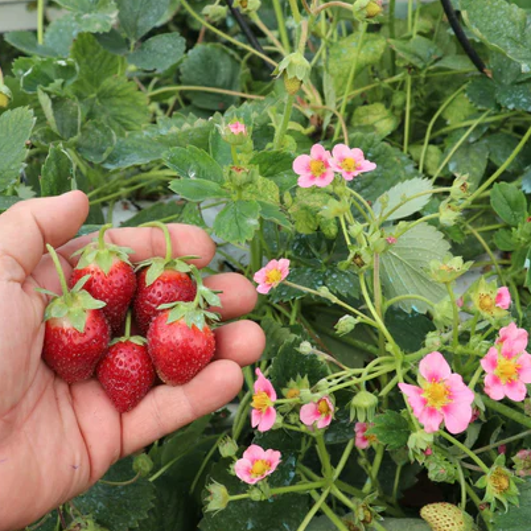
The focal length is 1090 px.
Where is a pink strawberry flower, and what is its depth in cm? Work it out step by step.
Location: (439, 396)
Endpoints: (422, 359), (457, 433)
Size in pixels = √((457 − 422)² + (433 − 359)²) = 82 px
Actual size ≈ 3.2 cm
Distance from the camera = focal length × actual size ÷ size in pixels = 1090 × 3.2 ÷ 82 = 42.5 cm
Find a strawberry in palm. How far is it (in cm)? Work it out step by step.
Location: (74, 330)
Endpoints: (49, 246), (78, 381)
Size in pixels = √((78 − 49)² + (381 − 246)²) = 138 px
Actual size ≈ 6.0 cm
Distance from the camera = focal length × actual size ÷ size in pixels = 1090 × 6.0 ÷ 138 = 47.4 cm
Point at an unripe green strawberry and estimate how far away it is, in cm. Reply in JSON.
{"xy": [448, 522], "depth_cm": 44.7}
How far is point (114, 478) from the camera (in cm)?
53.6
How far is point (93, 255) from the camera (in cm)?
48.2
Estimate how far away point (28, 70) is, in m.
0.585
